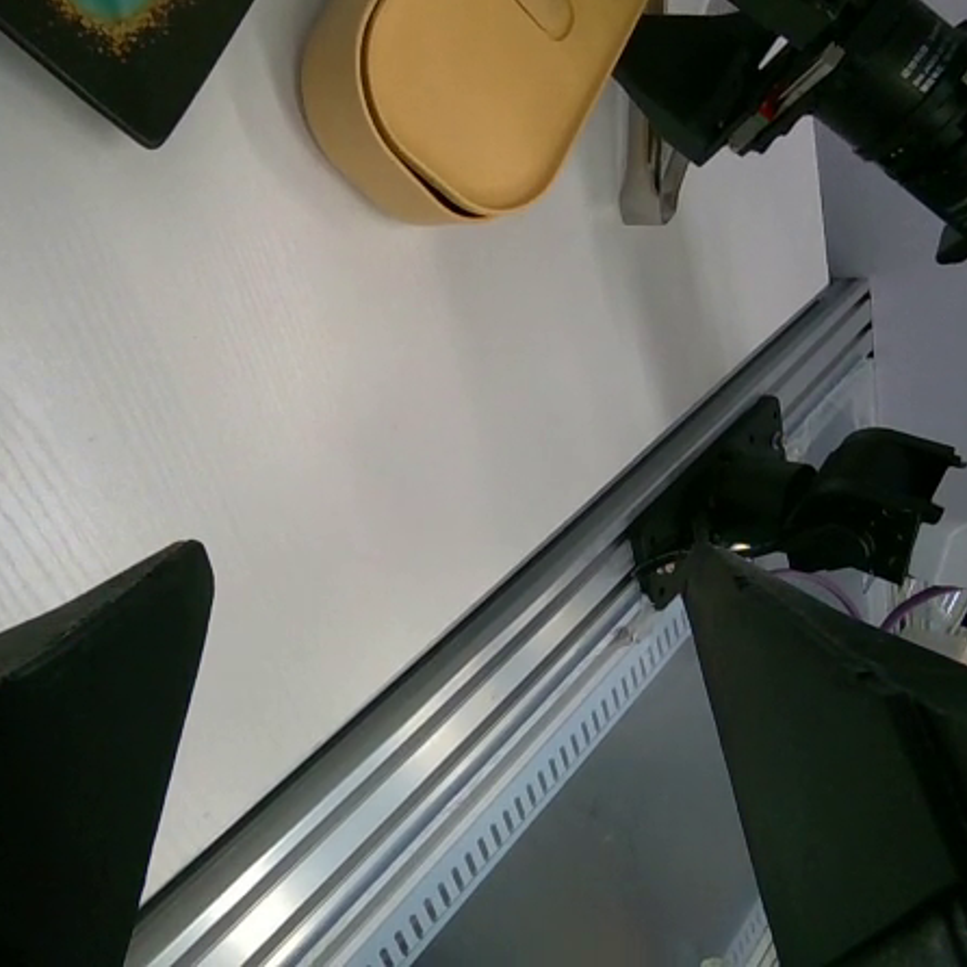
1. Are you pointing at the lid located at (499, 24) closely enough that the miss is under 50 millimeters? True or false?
True.
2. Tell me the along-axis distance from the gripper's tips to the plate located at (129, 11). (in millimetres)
About 202 millimeters.
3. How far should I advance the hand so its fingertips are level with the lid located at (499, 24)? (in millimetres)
About 273 millimeters.
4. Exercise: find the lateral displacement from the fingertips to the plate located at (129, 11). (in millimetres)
Left 108 millimeters.
